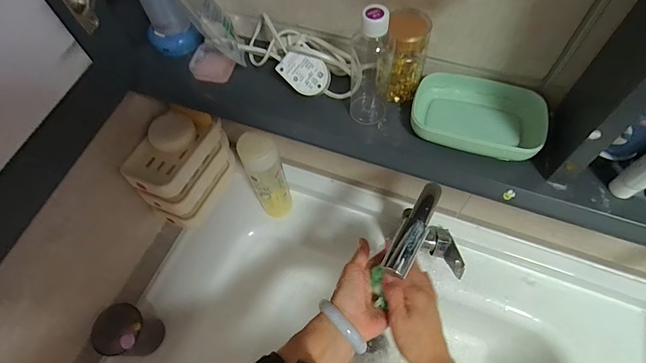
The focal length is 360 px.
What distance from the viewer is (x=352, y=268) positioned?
43.0 cm

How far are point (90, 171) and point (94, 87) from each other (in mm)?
120

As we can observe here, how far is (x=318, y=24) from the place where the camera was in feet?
1.321

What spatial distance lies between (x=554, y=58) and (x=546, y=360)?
50.8cm

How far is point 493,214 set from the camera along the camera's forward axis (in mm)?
592

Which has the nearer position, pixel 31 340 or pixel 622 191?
pixel 622 191

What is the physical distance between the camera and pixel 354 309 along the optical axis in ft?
1.322

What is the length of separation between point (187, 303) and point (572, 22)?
0.648 m

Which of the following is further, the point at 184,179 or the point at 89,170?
the point at 184,179

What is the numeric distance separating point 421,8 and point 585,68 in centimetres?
15.9

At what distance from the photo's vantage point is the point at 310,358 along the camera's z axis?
371 mm

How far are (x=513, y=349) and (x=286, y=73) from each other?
0.619 m

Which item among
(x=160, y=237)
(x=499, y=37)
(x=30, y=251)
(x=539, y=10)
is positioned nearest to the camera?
(x=539, y=10)

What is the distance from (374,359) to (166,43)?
0.640 m

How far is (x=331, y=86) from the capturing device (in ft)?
1.327

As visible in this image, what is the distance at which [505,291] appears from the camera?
61.2 cm

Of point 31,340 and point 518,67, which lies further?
point 31,340

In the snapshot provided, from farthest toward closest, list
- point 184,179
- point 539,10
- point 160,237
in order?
1. point 160,237
2. point 184,179
3. point 539,10

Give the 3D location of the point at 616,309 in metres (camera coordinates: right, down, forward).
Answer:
(0.479, 0.209, 0.578)

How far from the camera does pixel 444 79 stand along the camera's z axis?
1.253 feet

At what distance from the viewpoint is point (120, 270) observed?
0.553 m

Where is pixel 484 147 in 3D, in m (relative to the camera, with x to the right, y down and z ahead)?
(0.156, -0.033, 0.345)

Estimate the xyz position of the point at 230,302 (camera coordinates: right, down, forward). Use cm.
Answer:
(-17.0, 22.3, 65.8)
